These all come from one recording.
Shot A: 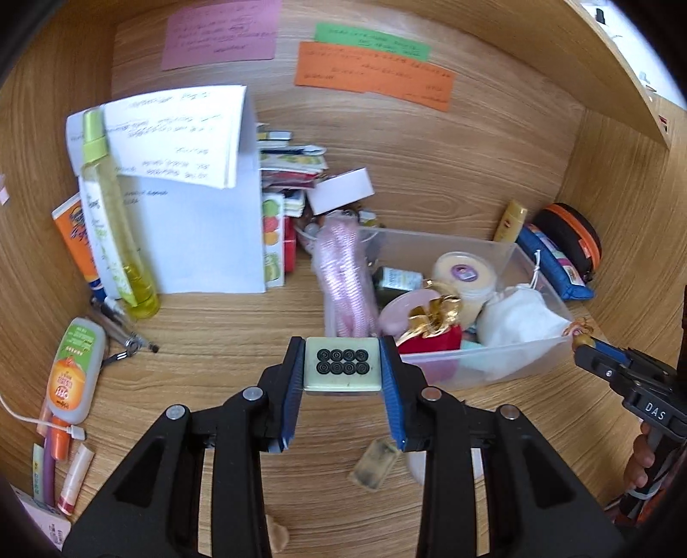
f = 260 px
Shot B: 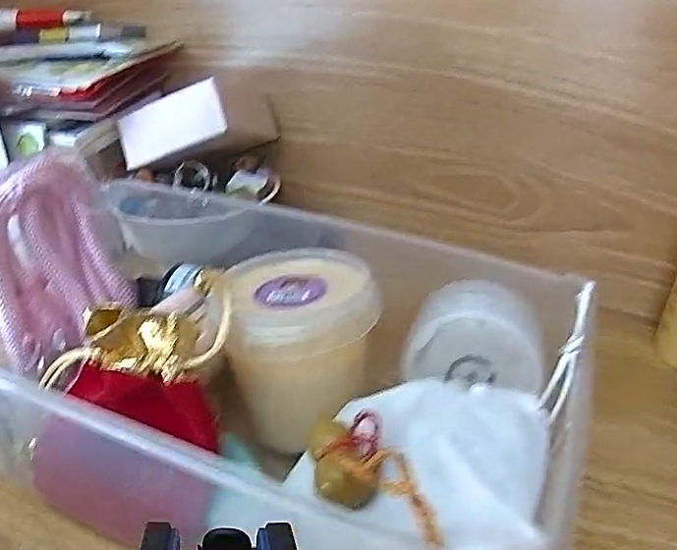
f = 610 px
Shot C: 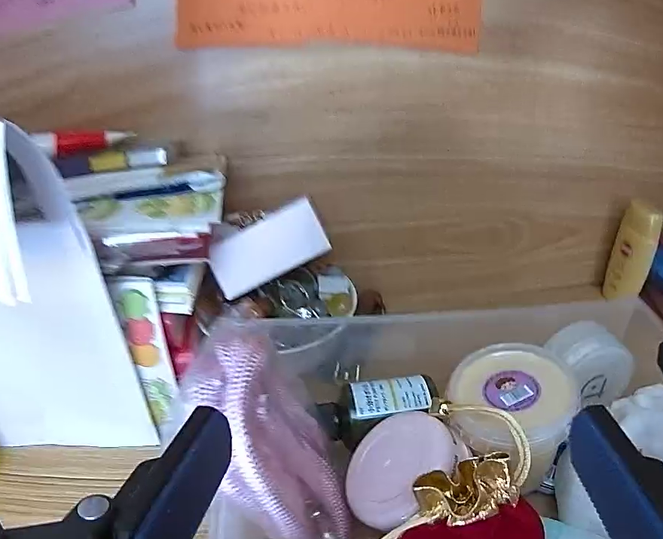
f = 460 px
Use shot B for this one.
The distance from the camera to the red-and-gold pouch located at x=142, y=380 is 19.9 cm.
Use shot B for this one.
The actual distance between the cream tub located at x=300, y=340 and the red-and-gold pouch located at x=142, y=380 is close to 5.7 cm.
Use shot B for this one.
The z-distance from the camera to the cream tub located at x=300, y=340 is 21.1 cm.
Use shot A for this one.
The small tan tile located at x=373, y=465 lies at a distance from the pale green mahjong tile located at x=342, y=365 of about 11.0 cm.
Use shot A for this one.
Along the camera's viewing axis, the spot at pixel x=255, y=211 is 22.3 cm out.
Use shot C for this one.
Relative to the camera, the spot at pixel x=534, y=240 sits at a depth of 37.9 cm.
